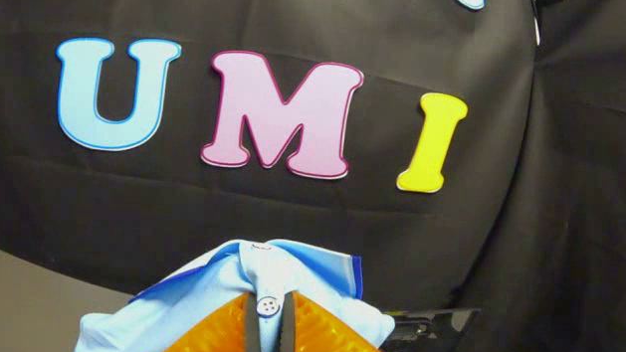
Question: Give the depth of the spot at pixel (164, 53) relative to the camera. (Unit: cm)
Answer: 63.9 cm.

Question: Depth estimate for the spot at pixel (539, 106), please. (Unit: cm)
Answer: 83.4 cm.

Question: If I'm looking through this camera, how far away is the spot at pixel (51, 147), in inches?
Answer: 25.0 in.

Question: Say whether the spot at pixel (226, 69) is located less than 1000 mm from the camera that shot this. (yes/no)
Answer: Yes.

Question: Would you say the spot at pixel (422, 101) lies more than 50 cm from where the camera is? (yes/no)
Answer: Yes.

